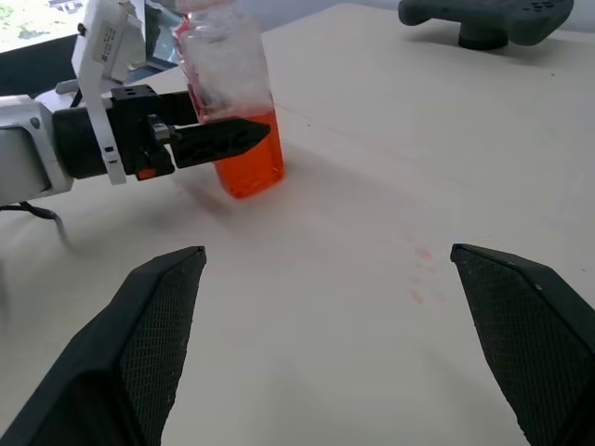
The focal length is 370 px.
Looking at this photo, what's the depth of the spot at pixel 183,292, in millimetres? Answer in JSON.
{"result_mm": 84}
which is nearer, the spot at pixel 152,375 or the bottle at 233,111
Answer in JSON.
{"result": "spot at pixel 152,375"}
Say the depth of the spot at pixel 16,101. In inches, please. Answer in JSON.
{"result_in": 9.4}
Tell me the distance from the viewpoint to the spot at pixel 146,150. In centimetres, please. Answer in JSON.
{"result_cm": 26.5}
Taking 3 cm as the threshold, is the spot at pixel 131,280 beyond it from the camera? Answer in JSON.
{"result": true}
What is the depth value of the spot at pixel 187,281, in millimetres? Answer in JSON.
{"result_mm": 88}
